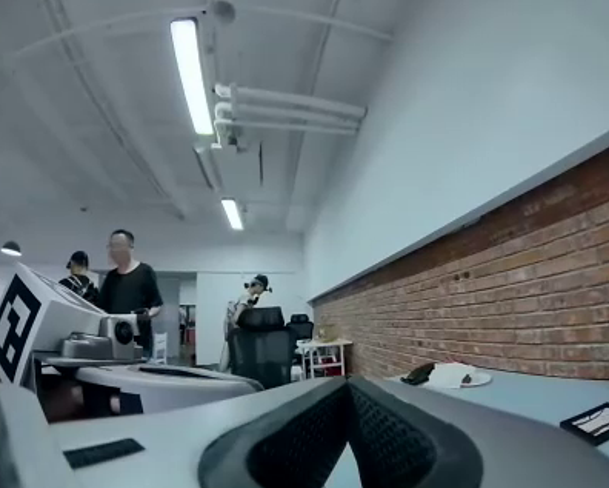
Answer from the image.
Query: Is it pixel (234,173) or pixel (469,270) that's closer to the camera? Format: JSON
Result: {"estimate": "pixel (469,270)"}
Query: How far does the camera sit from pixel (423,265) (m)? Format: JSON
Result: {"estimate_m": 1.27}
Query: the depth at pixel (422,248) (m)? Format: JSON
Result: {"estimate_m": 1.29}
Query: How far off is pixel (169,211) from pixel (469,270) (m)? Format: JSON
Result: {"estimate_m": 5.85}
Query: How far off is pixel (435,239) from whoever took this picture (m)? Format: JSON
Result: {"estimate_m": 1.17}
